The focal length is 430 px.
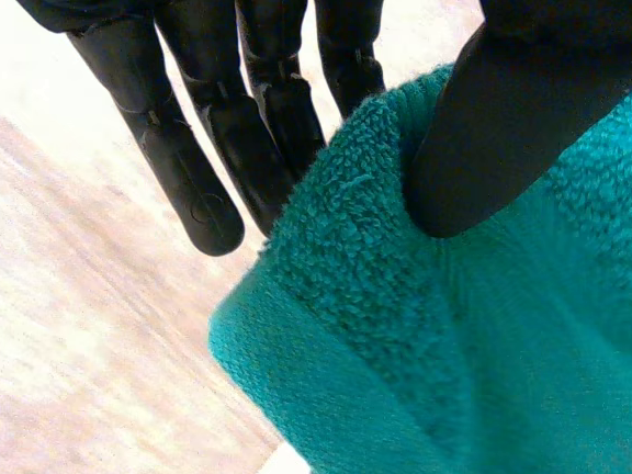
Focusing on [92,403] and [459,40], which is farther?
[459,40]

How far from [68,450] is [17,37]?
54.0 centimetres

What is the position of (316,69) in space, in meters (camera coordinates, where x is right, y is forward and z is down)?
(0.002, 0.797, -0.309)

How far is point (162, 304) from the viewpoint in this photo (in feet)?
1.940

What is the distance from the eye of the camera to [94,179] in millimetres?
594

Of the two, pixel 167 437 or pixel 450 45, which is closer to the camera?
pixel 167 437

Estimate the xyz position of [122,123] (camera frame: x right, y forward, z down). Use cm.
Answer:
(-27.8, 62.8, -16.3)

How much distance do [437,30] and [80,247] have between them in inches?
33.74

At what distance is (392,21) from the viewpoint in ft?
2.999

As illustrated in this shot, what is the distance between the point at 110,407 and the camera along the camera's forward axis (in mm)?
537

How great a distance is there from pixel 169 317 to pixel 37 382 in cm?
16.2

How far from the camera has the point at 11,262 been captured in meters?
0.531

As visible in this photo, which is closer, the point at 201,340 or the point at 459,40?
the point at 201,340

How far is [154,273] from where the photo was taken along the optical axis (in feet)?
1.955

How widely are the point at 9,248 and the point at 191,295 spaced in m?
0.224

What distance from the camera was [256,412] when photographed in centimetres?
61.1

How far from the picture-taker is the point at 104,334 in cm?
55.4
